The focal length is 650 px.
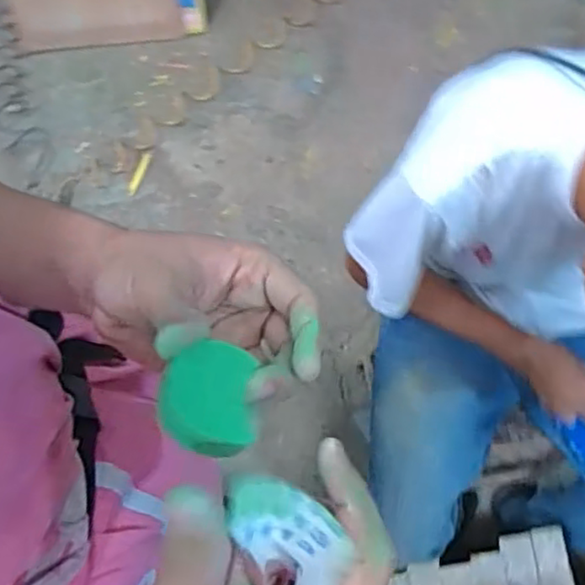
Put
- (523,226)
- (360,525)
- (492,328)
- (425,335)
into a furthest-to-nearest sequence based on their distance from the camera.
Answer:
(425,335), (492,328), (523,226), (360,525)

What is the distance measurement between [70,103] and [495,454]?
1.350 metres

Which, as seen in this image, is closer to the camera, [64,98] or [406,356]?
[406,356]

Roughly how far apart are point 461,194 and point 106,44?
1476mm

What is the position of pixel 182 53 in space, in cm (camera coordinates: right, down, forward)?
(-29.5, -64.6, 174.3)

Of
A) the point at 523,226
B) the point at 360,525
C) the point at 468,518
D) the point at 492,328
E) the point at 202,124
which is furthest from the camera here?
the point at 202,124

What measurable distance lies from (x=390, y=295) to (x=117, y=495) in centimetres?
37.8

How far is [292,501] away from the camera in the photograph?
20.9 centimetres

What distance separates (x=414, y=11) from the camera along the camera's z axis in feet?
5.960

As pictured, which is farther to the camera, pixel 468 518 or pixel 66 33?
pixel 66 33

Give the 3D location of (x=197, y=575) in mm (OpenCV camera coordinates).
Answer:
(-29, 89, 217)

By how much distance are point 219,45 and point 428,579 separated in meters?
1.380

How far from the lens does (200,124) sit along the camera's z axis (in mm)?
1665

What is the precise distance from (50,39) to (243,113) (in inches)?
22.35

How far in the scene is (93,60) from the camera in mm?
1775

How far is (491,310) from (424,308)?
0.343ft

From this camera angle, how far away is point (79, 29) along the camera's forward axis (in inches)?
69.05

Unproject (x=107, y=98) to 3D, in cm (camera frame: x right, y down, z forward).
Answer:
(-47.7, -50.7, 170.0)

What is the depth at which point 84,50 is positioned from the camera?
1.778 m

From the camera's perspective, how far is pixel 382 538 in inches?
9.15

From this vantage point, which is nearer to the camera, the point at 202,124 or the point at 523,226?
the point at 523,226

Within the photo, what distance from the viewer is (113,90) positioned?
1699 mm

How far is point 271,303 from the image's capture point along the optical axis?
0.999ft
